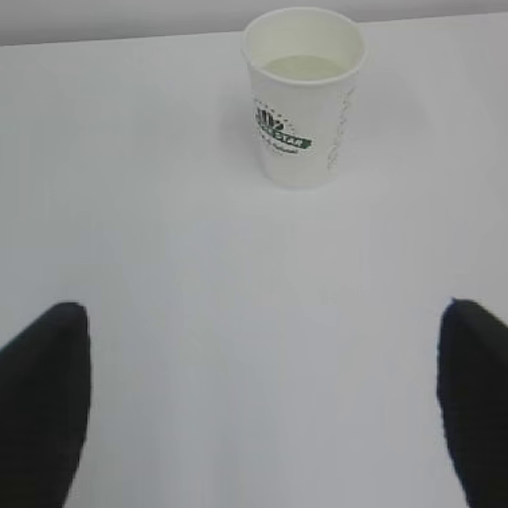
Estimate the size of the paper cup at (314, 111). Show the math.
Actual span ≈ 13.0 cm
Edge pixels: (296, 8), (327, 181)
Span in the image = sqrt((327 - 296)^2 + (181 - 8)^2) = 176 px
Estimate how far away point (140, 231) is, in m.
0.48
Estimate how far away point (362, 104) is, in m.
0.57
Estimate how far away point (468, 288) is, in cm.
43.5
